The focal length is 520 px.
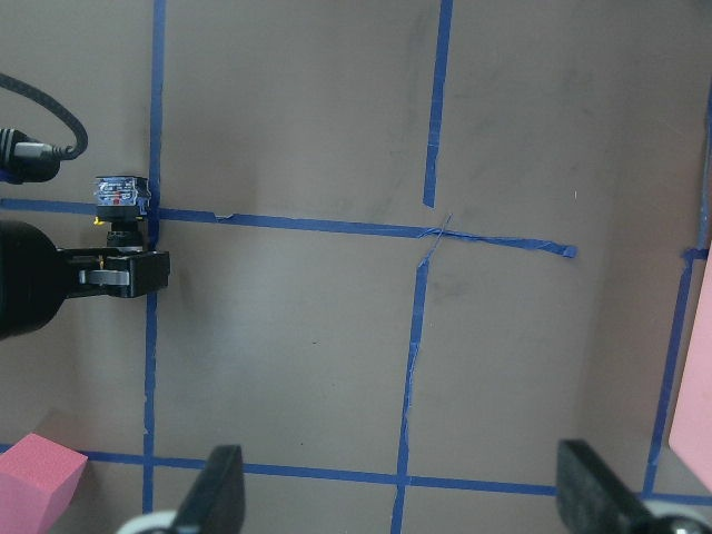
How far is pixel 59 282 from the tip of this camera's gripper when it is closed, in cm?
27.8

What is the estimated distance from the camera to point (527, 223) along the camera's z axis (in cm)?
45.4

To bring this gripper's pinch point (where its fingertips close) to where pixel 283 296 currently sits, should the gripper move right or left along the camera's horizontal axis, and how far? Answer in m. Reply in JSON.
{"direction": "left", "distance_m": 0.079}

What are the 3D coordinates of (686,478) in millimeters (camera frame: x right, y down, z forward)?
(311, 198, 484)

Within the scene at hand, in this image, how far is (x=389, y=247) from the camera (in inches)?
18.07

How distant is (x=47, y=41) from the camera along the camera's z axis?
17.27 inches

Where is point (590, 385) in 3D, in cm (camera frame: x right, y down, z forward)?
(21.3, 10.7, 47.3)

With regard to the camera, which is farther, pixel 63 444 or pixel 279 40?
pixel 63 444

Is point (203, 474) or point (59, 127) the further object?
point (59, 127)

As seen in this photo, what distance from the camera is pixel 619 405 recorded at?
47.5cm

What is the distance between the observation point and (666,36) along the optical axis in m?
0.432

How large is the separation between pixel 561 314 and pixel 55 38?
1.647 ft

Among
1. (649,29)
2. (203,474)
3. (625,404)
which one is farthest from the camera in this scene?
(625,404)

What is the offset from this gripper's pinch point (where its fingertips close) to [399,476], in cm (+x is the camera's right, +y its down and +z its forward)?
(2.8, 13.9, 32.7)

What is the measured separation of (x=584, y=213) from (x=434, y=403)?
21.7cm

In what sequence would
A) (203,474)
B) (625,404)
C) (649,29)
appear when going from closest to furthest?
(203,474) < (649,29) < (625,404)

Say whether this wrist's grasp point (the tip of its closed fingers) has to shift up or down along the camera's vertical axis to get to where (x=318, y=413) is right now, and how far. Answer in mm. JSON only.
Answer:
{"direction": "down", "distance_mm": 77}

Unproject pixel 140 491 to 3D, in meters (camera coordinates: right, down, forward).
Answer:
(-0.208, 0.213, 0.493)

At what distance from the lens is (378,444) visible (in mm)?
483

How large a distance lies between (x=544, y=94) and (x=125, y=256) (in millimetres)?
366

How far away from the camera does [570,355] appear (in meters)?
0.470

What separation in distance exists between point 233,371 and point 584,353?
322mm

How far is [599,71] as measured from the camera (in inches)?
17.18

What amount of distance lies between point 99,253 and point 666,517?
1.254ft

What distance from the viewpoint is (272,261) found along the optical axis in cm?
46.2

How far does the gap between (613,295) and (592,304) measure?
2.0 centimetres
